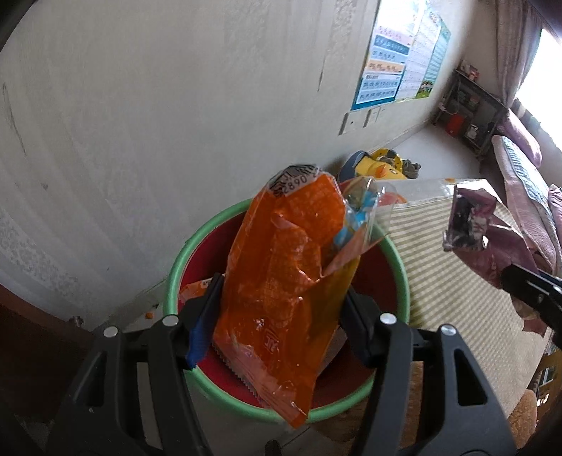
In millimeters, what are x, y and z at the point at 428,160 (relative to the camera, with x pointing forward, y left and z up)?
(1306, -1097, 490)

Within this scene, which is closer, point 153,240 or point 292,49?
point 292,49

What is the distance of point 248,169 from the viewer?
0.509 meters

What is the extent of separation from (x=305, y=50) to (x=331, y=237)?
0.447 meters

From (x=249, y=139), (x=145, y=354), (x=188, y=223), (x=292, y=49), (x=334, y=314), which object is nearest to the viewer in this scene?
(x=145, y=354)

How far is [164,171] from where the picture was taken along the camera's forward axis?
1.139 feet

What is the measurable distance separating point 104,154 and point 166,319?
31.1 centimetres

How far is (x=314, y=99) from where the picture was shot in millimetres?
478

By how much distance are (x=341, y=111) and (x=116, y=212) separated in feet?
2.125

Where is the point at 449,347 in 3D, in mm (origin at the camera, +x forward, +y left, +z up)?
(49, -57, -41)

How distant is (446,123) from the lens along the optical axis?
173.1cm

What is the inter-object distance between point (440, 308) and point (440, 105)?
2.449 metres

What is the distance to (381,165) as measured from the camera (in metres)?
0.768

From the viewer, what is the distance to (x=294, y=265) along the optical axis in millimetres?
82

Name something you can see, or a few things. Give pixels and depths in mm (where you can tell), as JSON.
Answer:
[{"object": "white wall", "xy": [140, 123], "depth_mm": 250}, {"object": "pink bag", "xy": [474, 229]}, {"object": "orange snack bag", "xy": [282, 276], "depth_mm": 84}]

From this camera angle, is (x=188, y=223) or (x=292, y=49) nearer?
(x=292, y=49)

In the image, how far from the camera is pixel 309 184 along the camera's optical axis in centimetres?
8.3

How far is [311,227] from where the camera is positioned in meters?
0.083
